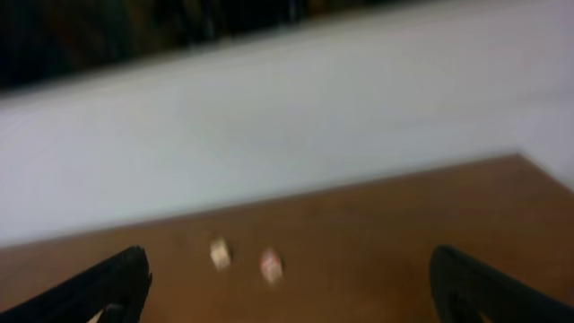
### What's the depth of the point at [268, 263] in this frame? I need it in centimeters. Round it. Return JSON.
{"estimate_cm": 59}

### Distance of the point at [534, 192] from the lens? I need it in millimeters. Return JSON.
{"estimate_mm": 598}

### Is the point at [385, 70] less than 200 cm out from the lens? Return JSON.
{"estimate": true}

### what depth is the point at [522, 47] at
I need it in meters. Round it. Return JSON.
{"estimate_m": 0.61}

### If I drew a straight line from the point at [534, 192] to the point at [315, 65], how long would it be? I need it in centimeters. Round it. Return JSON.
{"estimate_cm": 53}

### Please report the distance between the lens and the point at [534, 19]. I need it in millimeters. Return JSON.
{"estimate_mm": 582}

